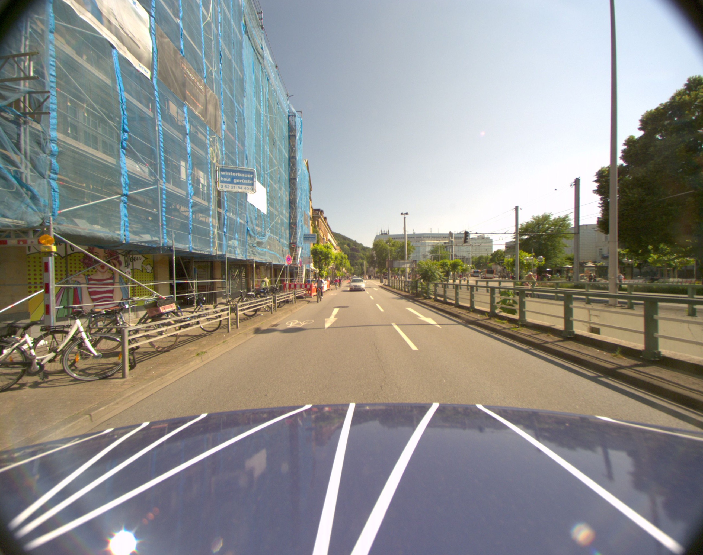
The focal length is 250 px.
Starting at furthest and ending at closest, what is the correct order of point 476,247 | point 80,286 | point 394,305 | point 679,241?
1. point 476,247
2. point 679,241
3. point 394,305
4. point 80,286

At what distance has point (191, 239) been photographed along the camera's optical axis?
9366 mm

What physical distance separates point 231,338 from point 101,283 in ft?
17.0

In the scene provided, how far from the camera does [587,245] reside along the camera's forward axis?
3071 inches

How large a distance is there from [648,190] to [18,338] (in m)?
31.0

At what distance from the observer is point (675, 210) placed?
17.0 m

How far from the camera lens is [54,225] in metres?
5.22

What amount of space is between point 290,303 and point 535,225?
208 feet

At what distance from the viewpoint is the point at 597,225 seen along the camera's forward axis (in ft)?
74.1

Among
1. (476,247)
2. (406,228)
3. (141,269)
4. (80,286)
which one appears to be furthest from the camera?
(406,228)

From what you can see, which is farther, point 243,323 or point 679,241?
point 679,241

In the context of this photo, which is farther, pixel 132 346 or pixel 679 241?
pixel 679 241

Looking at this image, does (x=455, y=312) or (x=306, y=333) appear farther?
(x=455, y=312)

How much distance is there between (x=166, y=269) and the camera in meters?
10.6

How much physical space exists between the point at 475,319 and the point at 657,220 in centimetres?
1897

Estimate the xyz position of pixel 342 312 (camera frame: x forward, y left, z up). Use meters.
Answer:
(11.84, 0.49, -1.56)

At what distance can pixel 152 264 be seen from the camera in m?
10.0

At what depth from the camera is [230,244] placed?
41.6 ft

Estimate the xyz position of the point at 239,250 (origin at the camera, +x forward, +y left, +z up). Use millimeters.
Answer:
(13244, 6081, 1600)

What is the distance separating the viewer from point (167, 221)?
320 inches

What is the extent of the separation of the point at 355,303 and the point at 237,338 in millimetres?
9670

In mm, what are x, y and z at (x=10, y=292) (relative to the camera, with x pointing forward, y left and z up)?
(5273, 7305, -264)

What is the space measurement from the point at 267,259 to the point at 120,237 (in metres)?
10.4
